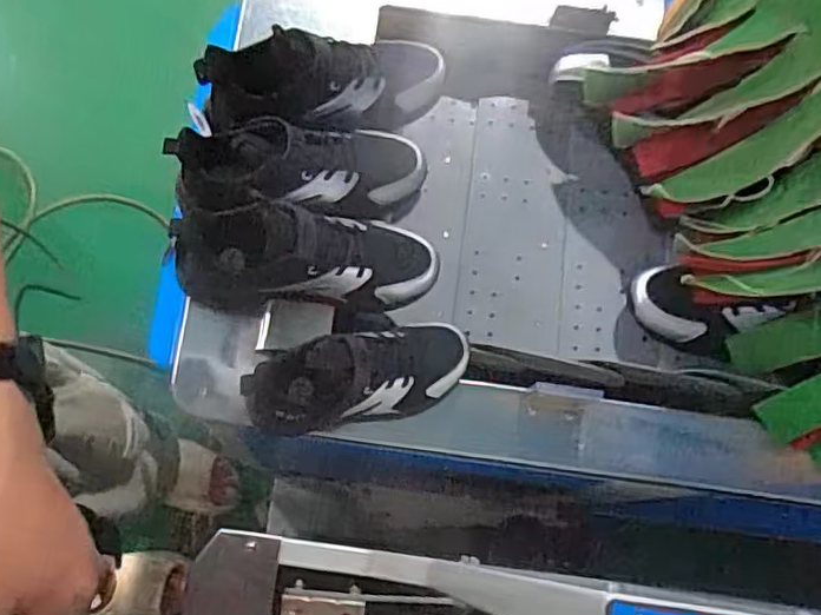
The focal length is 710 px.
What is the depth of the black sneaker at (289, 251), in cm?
73.1
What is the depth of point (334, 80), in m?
0.736
